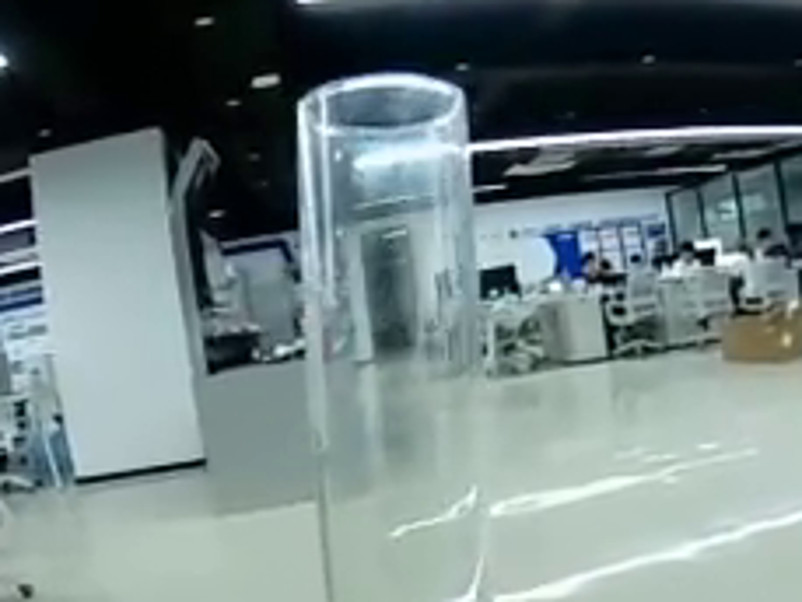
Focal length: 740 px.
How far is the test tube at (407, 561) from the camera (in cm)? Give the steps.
True size ≈ 2.0 cm
Edges: (326, 566), (480, 558)
Apparent size = sqrt((480 - 326)^2 + (566 - 558)^2) = 154 px
Depth = focal length * true size / apparent size = 740 * 2.0 / 154 = 9.6 cm
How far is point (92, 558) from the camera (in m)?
3.132
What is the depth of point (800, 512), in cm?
256.4
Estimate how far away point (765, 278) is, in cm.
567.8
